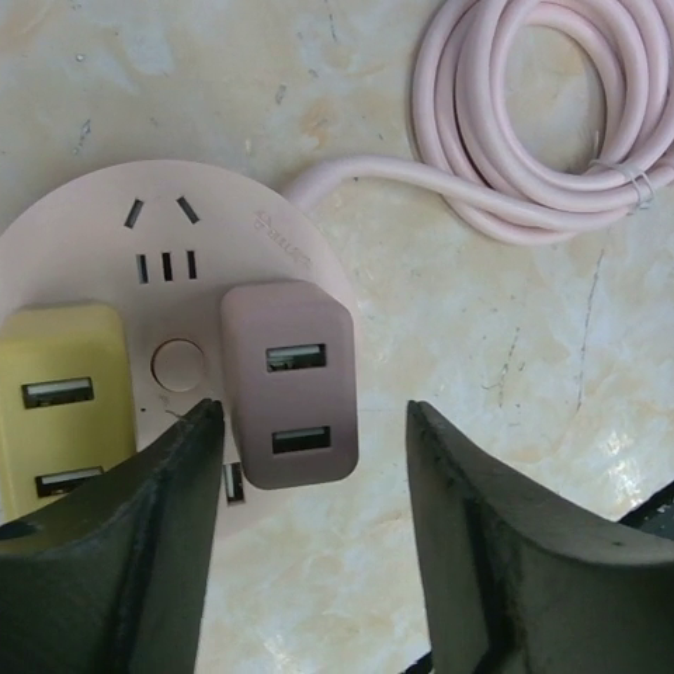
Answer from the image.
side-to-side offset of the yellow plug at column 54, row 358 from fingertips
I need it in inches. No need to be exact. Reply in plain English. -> 2 in left to line up with the yellow plug at column 54, row 358.
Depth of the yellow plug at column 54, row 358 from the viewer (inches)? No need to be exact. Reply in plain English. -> Roughly 4 in.
